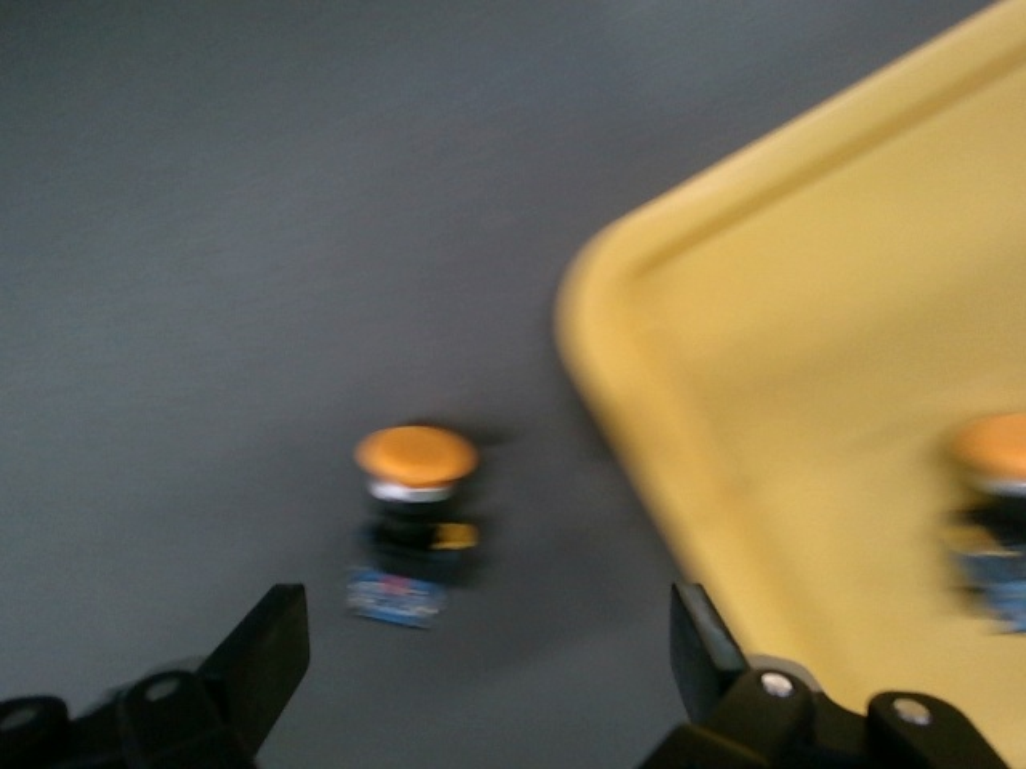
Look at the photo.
Q1. Relative to the photo, should the yellow tray @ (781, 332) be pushed down or up so it arrives at the yellow button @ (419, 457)?
A1. down

Q2. Tell me whether the yellow button is left or right of the yellow tray @ (781, 332) in the image.
A2. left

